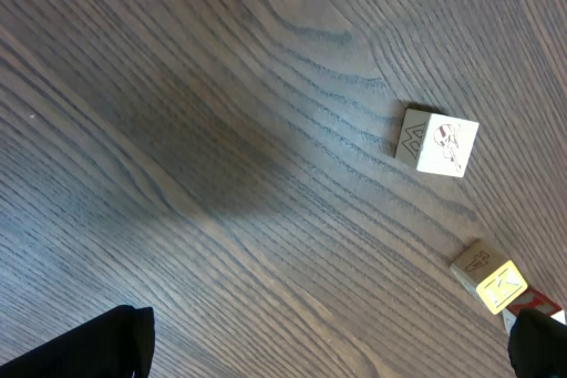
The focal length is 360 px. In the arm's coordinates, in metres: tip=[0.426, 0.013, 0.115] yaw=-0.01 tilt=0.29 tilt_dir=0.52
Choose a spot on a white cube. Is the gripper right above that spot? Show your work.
White cube: pixel (435, 143)
Spot straight below the gripper: (264, 195)
Offset right in the picture ≈ 0.086 m
Offset up in the picture ≈ 0.032 m
Picture right, in the arm's axes = (cos(yaw), sin(yaw)) = (cos(-0.01), sin(-0.01)) = (1.000, -0.010)
Picture up, in the arm's axes = (-sin(yaw), cos(yaw)) = (0.010, 1.000)
Move = offset right · picture right + offset up · picture up = 0.086 · (1.000, -0.010) + 0.032 · (0.010, 1.000) = (0.086, 0.031) m
New position = tip + move = (0.426, 0.013) + (0.086, 0.031) = (0.512, 0.044) m
Length of the move = √(0.086² + 0.031²) = 0.091 m
Lined up (within 0.02 m)? 0.091 ≥ 0.02, so no
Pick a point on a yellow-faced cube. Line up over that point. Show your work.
Yellow-faced cube: pixel (485, 271)
Spot straight below the gripper: (264, 195)
Offset right in the picture ≈ 0.136 m
Offset up in the picture ≈ -0.051 m
Picture right, in the arm's axes = (cos(yaw), sin(yaw)) = (cos(-0.01), sin(-0.01)) = (1.000, -0.010)
Picture up, in the arm's axes = (-sin(yaw), cos(yaw)) = (0.010, 1.000)
Move = offset right · picture right + offset up · picture up = 0.136 · (1.000, -0.010) + (-0.051) · (0.010, 1.000) = (0.135, -0.052) m
New position = tip + move = (0.426, 0.013) + (0.135, -0.052) = (0.561, -0.039) m
Length of the move = √(0.135² + (-0.052)²) = 0.145 m
Lined up to begin with (within 0.02 m)? 0.145 ≥ 0.02, so no
